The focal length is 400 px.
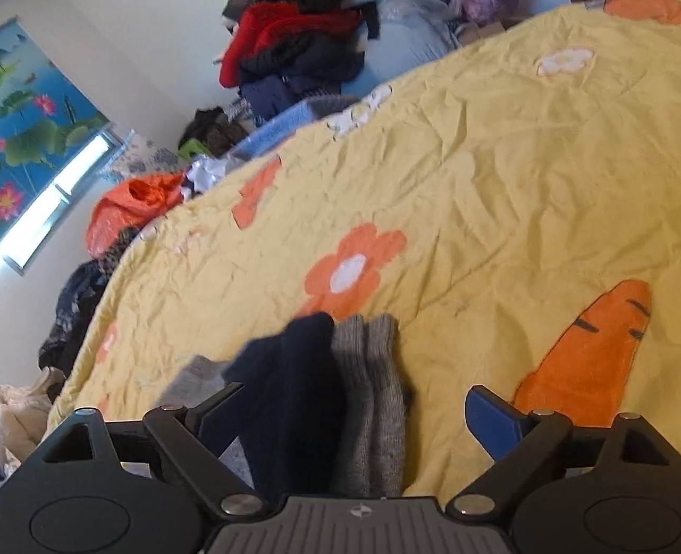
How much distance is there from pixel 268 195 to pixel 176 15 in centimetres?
247.7

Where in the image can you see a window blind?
[3, 125]

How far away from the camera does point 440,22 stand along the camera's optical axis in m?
1.44

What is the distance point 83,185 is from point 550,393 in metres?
2.70

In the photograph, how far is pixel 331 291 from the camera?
29.6 cm

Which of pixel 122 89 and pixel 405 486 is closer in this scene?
pixel 405 486

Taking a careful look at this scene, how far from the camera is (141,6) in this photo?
2.02 m

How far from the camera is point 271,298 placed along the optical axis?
35.3cm

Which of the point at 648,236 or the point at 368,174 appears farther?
the point at 368,174

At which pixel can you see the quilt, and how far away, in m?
[523, 180], 0.229 m

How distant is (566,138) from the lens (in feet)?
0.74

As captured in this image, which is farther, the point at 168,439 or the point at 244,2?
the point at 244,2

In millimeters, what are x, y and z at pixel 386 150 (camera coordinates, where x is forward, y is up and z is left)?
(383, 127, -45)

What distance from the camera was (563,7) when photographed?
36.3 cm

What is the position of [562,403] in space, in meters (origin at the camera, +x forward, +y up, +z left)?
(0.131, -0.049, -0.087)

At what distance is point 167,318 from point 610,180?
51.5 centimetres

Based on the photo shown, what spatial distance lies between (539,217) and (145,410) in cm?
42.7

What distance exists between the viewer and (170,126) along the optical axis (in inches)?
104.70

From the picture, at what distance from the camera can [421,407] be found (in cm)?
17.8
